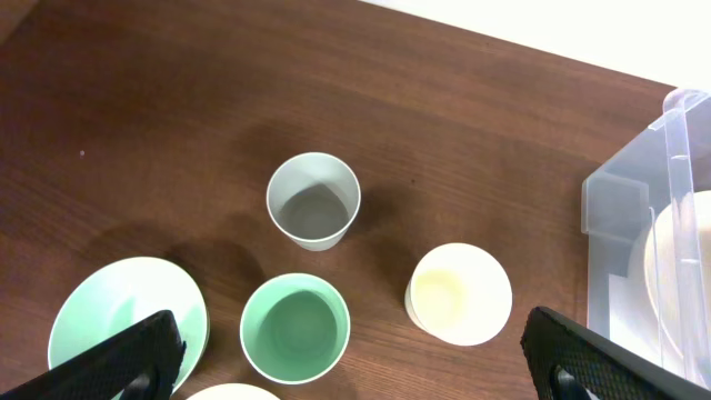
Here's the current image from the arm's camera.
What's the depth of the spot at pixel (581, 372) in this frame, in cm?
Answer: Approx. 7.3 centimeters.
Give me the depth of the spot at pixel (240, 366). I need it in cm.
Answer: Approx. 32.2 centimeters.
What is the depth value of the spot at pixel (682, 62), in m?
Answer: Approx. 0.439 meters.
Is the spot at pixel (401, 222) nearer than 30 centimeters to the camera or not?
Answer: No.
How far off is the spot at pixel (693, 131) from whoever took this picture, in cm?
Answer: Approx. 31.3 centimeters.
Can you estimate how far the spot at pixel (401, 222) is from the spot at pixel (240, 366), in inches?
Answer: Approx. 8.1 inches.
